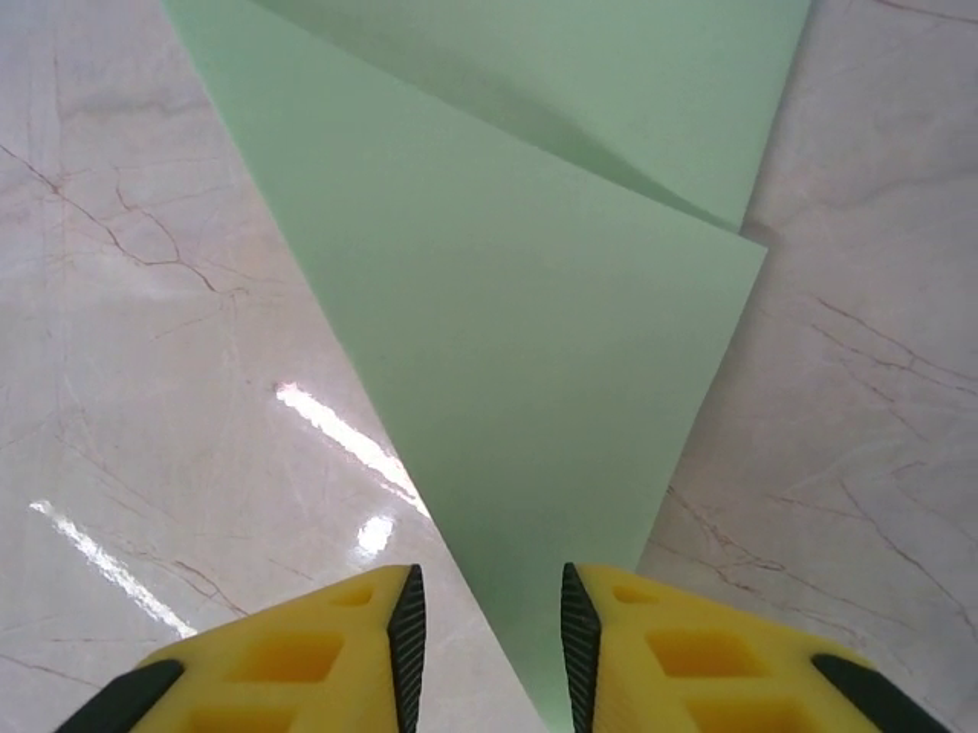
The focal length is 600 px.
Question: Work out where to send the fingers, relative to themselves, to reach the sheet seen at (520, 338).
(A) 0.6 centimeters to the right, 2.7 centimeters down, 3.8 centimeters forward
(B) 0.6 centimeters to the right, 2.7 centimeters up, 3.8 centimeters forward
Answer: B

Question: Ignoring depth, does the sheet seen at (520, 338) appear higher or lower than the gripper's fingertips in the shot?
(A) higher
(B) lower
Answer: A

